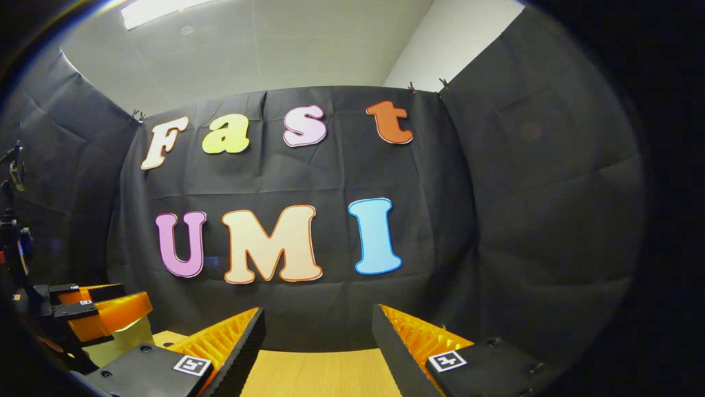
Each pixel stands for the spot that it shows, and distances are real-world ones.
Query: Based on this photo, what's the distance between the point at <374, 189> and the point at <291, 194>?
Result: about 28.1cm
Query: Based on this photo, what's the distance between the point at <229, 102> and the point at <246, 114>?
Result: about 18.6cm
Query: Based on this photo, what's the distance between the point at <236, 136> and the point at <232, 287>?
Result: about 70.1cm
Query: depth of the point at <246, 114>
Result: about 92.2cm
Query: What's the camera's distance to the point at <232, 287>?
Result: about 62.6cm
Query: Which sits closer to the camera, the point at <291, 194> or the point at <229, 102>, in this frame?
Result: the point at <291, 194>
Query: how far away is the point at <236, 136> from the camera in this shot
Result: about 86.2cm
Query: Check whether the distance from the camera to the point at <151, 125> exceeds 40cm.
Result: yes
